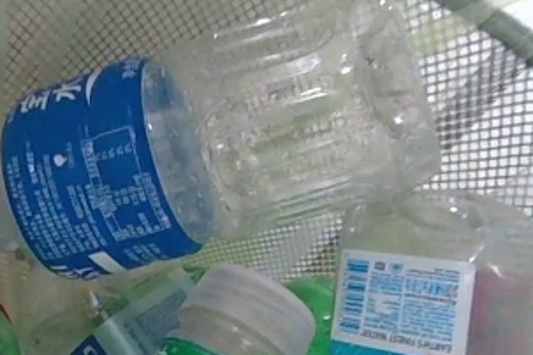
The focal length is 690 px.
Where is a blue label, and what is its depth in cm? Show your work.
Pixel: (90, 204)
Edge pixels: (62, 83), (118, 271)
Span in the image = √((118 − 62)² + (271 − 83)²) = 196 px
Real span ≈ 5.9 cm
Depth = focal length × real span ÷ span in the image = 690 × 5.9 ÷ 196 = 20.8 cm
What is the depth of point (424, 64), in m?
0.223
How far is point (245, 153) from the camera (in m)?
0.210
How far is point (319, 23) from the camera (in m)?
0.221
